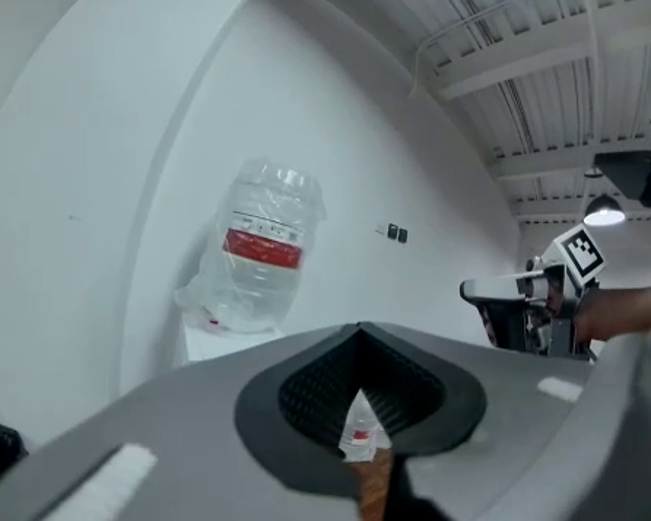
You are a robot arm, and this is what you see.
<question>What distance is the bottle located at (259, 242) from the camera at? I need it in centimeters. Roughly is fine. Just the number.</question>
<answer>49</answer>
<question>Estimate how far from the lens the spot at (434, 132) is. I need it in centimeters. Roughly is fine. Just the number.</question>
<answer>167</answer>
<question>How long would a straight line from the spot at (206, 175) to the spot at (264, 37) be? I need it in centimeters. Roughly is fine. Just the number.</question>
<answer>81</answer>
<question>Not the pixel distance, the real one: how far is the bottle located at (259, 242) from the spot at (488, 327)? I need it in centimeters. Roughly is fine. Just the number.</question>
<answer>46</answer>
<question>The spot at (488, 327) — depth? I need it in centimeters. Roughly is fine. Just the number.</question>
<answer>29</answer>
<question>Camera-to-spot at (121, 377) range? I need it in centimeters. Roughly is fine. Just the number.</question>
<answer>63</answer>
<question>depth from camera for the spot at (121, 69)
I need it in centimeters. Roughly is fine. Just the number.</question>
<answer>31</answer>
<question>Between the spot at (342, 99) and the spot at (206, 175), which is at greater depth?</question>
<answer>spot at (342, 99)</answer>
